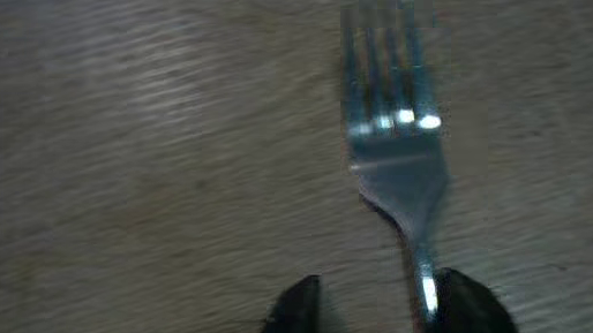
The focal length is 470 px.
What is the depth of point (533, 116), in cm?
12.0
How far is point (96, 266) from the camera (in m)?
0.113
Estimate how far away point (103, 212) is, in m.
0.116
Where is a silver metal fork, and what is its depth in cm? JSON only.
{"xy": [392, 115], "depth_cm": 11.6}
